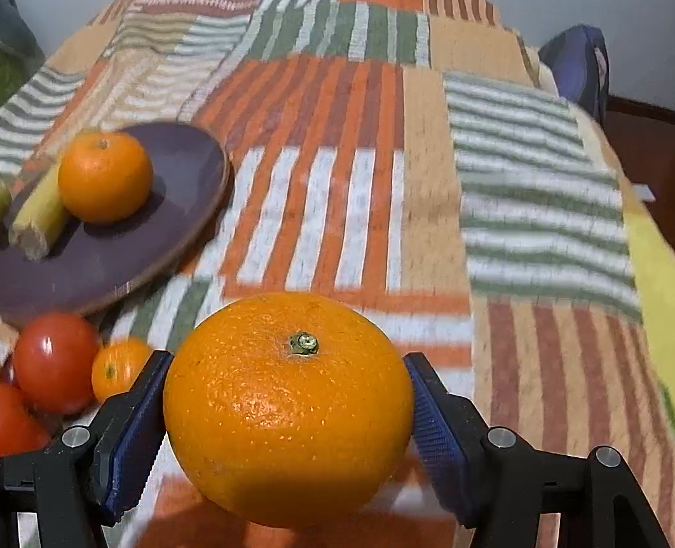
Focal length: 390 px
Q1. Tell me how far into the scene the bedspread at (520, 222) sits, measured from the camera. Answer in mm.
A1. 210 mm

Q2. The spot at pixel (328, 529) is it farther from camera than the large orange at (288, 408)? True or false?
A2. true

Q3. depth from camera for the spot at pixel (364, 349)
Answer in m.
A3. 0.097 m

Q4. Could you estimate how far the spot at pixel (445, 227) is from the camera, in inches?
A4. 8.2 in

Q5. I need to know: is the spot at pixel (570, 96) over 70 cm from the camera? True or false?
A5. true

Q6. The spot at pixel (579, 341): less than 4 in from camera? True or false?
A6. false

